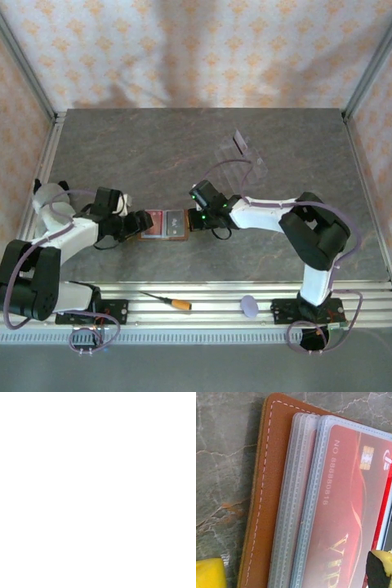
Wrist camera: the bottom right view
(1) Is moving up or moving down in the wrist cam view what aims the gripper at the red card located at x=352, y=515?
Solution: up
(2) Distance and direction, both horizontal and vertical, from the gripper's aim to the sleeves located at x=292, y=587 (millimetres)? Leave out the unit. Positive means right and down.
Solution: (-2, 11)
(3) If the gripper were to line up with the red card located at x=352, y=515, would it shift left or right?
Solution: right
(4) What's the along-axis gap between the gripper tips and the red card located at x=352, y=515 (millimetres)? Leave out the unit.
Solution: 19
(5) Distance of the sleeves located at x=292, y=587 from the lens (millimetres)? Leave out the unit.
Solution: 96
